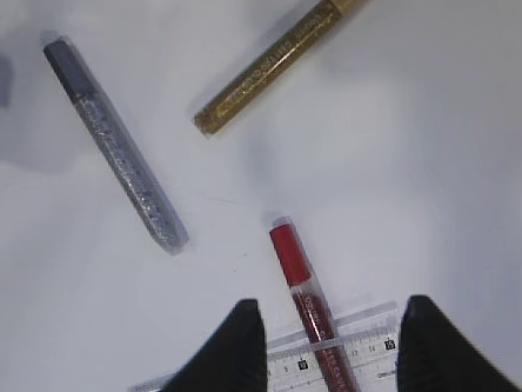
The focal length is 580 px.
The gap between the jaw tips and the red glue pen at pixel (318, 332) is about 205 mm.
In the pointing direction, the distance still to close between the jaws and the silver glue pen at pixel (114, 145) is 202 mm.
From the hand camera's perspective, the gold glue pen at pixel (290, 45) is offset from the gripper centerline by 18 mm up.
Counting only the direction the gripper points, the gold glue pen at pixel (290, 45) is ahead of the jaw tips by 213 mm.
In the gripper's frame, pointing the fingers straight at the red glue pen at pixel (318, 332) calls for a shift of 3 mm to the left and 129 mm down.
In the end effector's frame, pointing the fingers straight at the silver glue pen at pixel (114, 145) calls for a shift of 113 mm to the left and 34 mm down.
